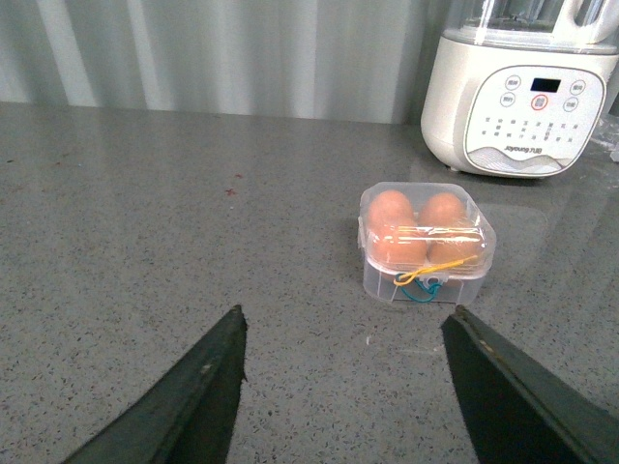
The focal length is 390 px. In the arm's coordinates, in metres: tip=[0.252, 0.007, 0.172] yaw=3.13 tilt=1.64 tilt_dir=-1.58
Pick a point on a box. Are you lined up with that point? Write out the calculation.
Box: at (427, 237)
Where the gripper would land if lowered vertically: below the picture
Gap right in the picture ≈ 0.082 m
Gap up in the picture ≈ 0.179 m
Picture right, in the arm's axes = (cos(yaw), sin(yaw)) = (cos(3.13), sin(3.13)) = (-1.000, 0.012)
Picture up, in the arm's axes = (-sin(yaw), cos(yaw)) = (-0.012, -1.000)
Move = gap right × picture right + gap up × picture up = 0.082 × (-1.000, 0.012) + 0.179 × (-0.012, -1.000) = (-0.084, -0.178) m
Target = tip + move = (0.252, 0.007) + (-0.084, -0.178) = (0.168, -0.171) m
Length of the move = √((-0.084)² + (-0.178)²) = 0.197 m
Lined up (within 0.02 m)? 0.197 ≥ 0.02, so no
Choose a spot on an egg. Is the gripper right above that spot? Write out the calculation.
Egg: at (443, 210)
Where the gripper would land if lowered vertically: below the picture
Gap right in the picture ≈ 0.108 m
Gap up in the picture ≈ 0.225 m
Picture right, in the arm's axes = (cos(yaw), sin(yaw)) = (cos(3.13), sin(3.13)) = (-1.000, 0.012)
Picture up, in the arm's axes = (-sin(yaw), cos(yaw)) = (-0.012, -1.000)
Move = gap right × picture right + gap up × picture up = 0.108 × (-1.000, 0.012) + 0.225 × (-0.012, -1.000) = (-0.111, -0.224) m
Target = tip + move = (0.252, 0.007) + (-0.111, -0.224) = (0.141, -0.217) m
Length of the move = √((-0.111)² + (-0.224)²) = 0.250 m
Lined up (within 0.02 m)? 0.250 ≥ 0.02, so no
